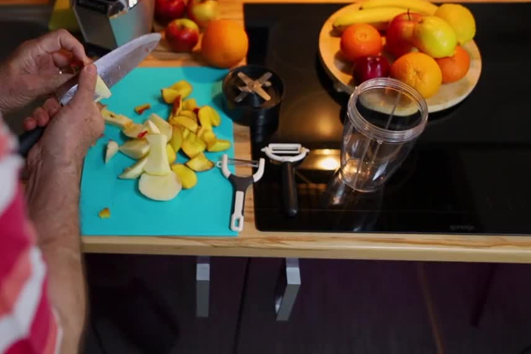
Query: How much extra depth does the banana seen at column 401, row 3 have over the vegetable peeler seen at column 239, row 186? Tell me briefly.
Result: by 18.8 centimeters
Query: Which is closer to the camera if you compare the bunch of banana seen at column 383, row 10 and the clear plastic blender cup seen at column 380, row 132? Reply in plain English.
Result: The clear plastic blender cup, by the look of it.
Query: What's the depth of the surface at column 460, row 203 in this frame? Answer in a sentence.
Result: It's 99.4 centimeters away.
